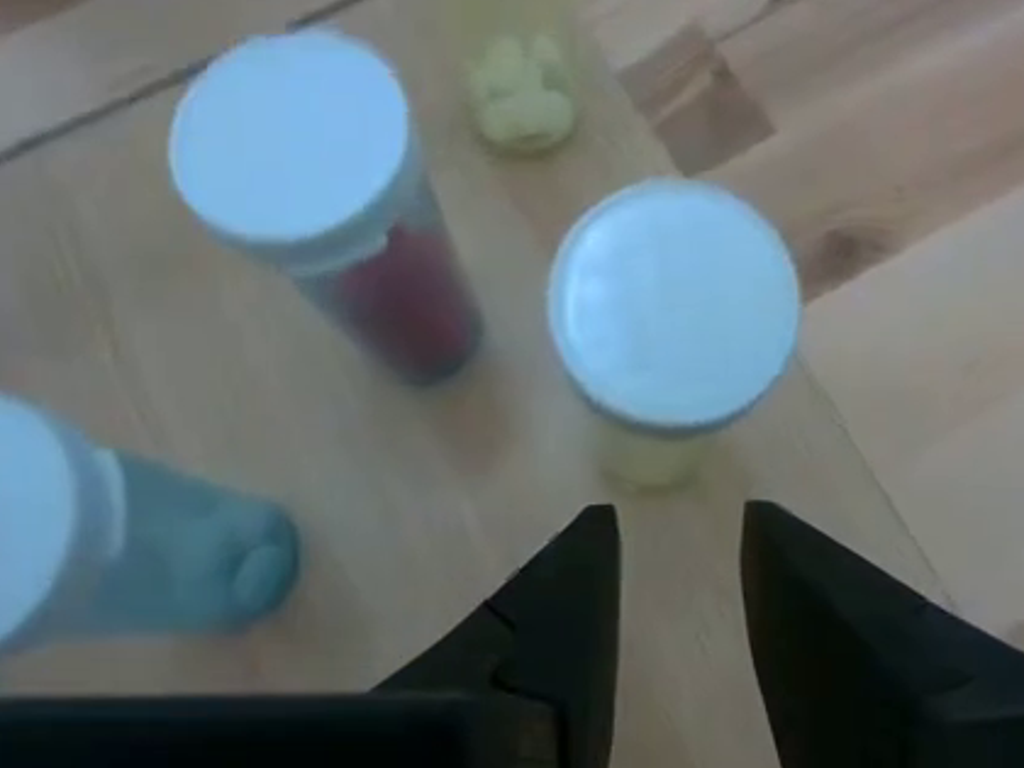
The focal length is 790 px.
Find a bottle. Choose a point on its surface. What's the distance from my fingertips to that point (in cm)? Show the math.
Where the fingertips would meet: at (678, 540), depth ~ 11.0 cm
Bottle: at (15, 537), depth ~ 7.5 cm
Ahead = object depth - fingertip depth = 7.5 - 11.0 = -3.5 cm
Right of the fingertips ~ -6.7 cm
Down from the fingertips ~ -0.6 cm
Straight-line distance = sqrt(ahead**2 + right**2 + down**2) = sqrt((-3.5)**2 + (-6.7)**2 + (-0.6)**2) = 7.6 cm
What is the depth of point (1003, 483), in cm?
18.6
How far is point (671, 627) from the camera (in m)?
0.135
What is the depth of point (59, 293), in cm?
14.9
